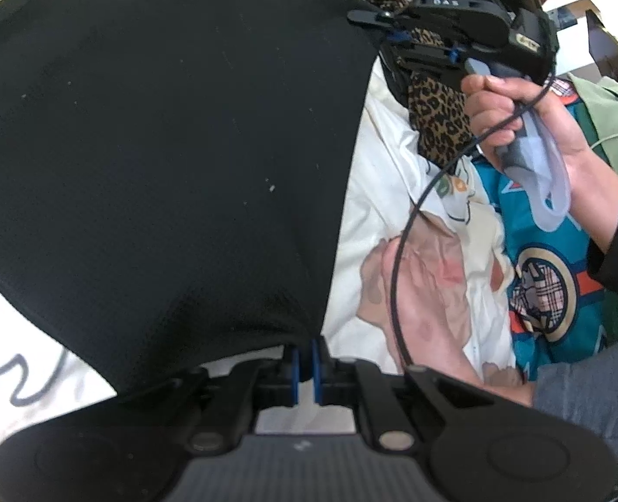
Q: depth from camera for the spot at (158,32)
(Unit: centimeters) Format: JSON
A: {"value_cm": 15.5}
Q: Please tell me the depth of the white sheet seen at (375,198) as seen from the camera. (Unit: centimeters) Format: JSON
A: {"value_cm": 30.0}
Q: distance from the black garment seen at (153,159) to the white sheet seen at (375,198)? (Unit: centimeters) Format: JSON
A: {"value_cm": 20.8}
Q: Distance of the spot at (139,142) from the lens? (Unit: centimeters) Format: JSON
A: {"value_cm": 14.4}
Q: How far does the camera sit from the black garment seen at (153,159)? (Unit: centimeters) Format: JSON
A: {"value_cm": 14.8}
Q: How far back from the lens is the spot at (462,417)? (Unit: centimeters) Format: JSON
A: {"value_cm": 6.0}
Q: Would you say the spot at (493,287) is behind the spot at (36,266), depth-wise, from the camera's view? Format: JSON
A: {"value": true}
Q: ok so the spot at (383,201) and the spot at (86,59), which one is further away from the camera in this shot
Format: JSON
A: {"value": "spot at (383,201)"}
